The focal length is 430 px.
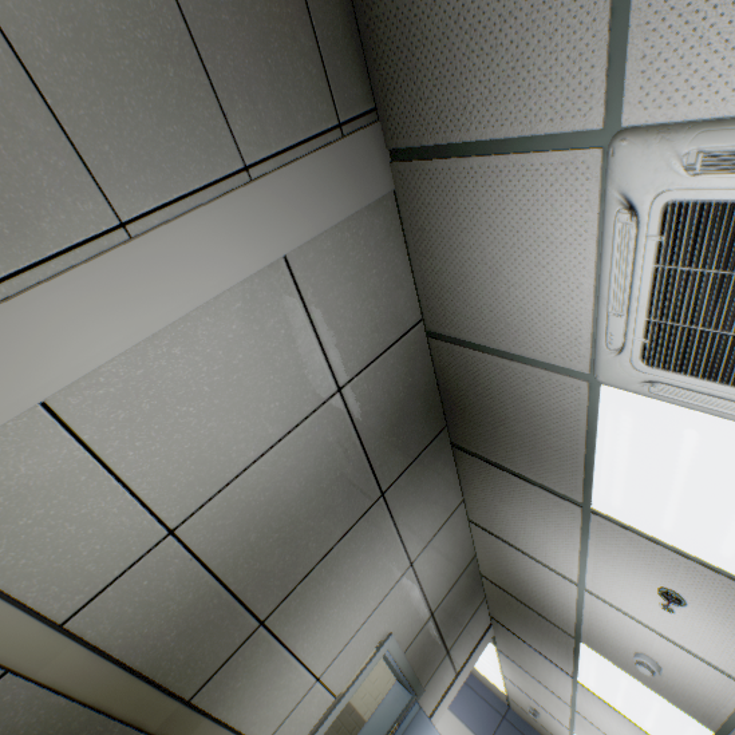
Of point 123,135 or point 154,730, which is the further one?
point 154,730

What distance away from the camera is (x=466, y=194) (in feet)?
6.03

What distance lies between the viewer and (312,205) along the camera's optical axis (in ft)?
5.93

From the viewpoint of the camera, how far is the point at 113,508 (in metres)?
1.59

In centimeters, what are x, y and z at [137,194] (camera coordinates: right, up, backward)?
(-73, 55, -138)

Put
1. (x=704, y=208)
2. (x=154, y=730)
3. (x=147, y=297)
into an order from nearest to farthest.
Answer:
(x=704, y=208)
(x=147, y=297)
(x=154, y=730)

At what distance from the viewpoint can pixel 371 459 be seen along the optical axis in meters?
2.59

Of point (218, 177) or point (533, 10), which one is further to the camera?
point (218, 177)

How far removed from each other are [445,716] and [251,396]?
8.03 meters

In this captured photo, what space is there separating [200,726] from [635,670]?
10.5ft

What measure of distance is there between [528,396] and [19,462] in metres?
2.19

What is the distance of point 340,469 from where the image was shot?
7.94 ft

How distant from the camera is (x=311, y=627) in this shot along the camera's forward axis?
263cm

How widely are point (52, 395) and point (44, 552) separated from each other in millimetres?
571

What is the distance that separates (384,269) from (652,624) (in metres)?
2.85

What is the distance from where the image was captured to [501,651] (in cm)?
546

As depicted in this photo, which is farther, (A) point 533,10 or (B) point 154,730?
(B) point 154,730

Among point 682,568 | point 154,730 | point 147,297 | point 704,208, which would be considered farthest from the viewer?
point 682,568

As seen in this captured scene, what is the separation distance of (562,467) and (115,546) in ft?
7.37

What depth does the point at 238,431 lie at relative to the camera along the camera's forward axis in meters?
1.89

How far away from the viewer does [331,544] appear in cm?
255

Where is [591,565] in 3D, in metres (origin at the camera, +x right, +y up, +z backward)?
(1.50, -1.33, -2.83)

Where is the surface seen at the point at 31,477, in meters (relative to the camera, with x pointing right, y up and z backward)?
(-1.09, -0.36, -1.39)
